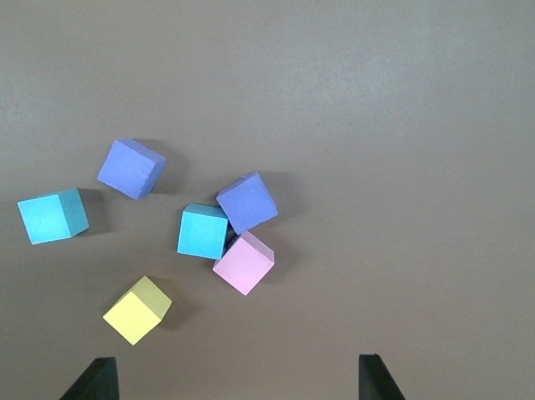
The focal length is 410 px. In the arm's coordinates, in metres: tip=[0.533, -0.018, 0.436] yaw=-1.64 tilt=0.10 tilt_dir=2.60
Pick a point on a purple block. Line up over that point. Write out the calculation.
Purple block: at (246, 201)
Spot straight below the gripper: (268, 199)
Gap right in the image ≈ -0.029 m
Gap up in the image ≈ -0.002 m
Image right, in the arm's axes = (cos(yaw), sin(yaw)) = (cos(-1.64), sin(-1.64)) = (-0.069, -0.998)
Image up, in the arm's axes = (-sin(yaw), cos(yaw)) = (0.998, -0.069)
Move = gap right × image right + gap up × image up = -0.029 × (-0.069, -0.998) + (-0.002) × (0.998, -0.069) = (0.000, 0.029) m
Goal = tip + move = (0.533, -0.018) + (0.000, 0.029) = (0.533, 0.011) m
Length of the move = √(0.000² + 0.029²) = 0.029 m
Lined up already (within 0.02 m)? 0.029 ≥ 0.02, so no
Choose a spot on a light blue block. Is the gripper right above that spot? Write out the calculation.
Light blue block: at (203, 228)
Spot straight below the gripper: (268, 199)
Gap right in the image ≈ -0.087 m
Gap up in the image ≈ -0.038 m
Image right, in the arm's axes = (cos(yaw), sin(yaw)) = (cos(-1.64), sin(-1.64)) = (-0.069, -0.998)
Image up, in the arm's axes = (-sin(yaw), cos(yaw)) = (0.998, -0.069)
Move = gap right × image right + gap up × image up = -0.087 × (-0.069, -0.998) + (-0.038) × (0.998, -0.069) = (-0.032, 0.089) m
Goal = tip + move = (0.533, -0.018) + (-0.032, 0.089) = (0.501, 0.071) m
Length of the move = √((-0.032)² + 0.089²) = 0.095 m
Lined up (within 0.02 m)? 0.095 ≥ 0.02, so no
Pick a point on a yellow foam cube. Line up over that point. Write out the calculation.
Yellow foam cube: at (138, 312)
Spot straight below the gripper: (268, 199)
Gap right in the image ≈ -0.183 m
Gap up in the image ≈ -0.157 m
Image right, in the arm's axes = (cos(yaw), sin(yaw)) = (cos(-1.64), sin(-1.64)) = (-0.069, -0.998)
Image up, in the arm's axes = (-sin(yaw), cos(yaw)) = (0.998, -0.069)
Move = gap right × image right + gap up × image up = -0.183 × (-0.069, -0.998) + (-0.157) × (0.998, -0.069) = (-0.144, 0.193) m
Goal = tip + move = (0.533, -0.018) + (-0.144, 0.193) = (0.389, 0.175) m
Length of the move = √((-0.144)² + 0.193²) = 0.241 m
Lined up already (within 0.02 m)? 0.241 ≥ 0.02, so no
